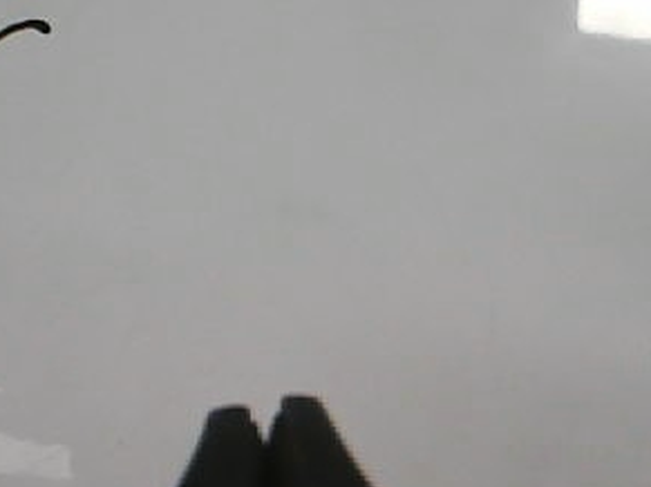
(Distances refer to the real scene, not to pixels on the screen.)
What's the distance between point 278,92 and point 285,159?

1.9 cm

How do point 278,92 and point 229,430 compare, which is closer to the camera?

point 229,430

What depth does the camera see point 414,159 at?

27.1 cm

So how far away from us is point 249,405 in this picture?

26.8 cm

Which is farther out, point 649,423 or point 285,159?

point 285,159

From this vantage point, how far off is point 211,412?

27.0 cm

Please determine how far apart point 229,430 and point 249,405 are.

16.3 cm

